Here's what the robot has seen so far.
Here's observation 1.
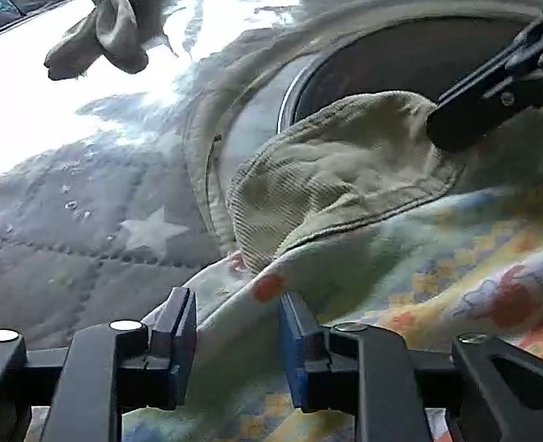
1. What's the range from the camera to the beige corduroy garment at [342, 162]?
22.0 cm
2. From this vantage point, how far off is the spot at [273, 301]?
16.5 cm
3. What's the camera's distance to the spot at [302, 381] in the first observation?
10.2 cm
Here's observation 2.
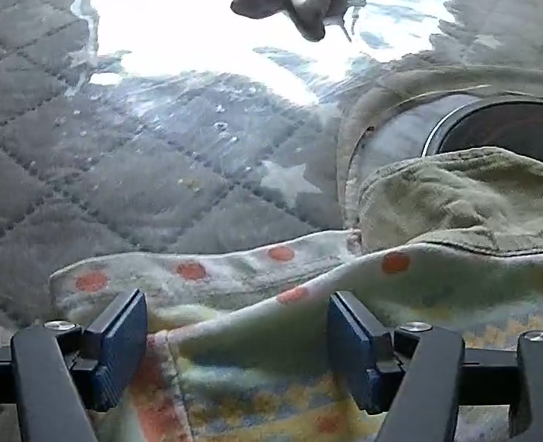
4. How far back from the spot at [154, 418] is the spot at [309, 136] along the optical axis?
12.6 cm
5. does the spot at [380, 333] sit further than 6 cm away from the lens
yes
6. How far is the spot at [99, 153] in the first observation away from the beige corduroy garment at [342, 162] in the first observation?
12.6 cm
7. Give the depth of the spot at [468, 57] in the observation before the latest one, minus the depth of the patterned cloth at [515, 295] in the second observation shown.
11.4 cm
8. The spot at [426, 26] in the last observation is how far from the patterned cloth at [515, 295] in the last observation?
25.2 cm
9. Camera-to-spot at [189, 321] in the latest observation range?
17.2 cm
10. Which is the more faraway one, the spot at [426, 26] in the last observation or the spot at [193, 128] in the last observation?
the spot at [426, 26] in the last observation
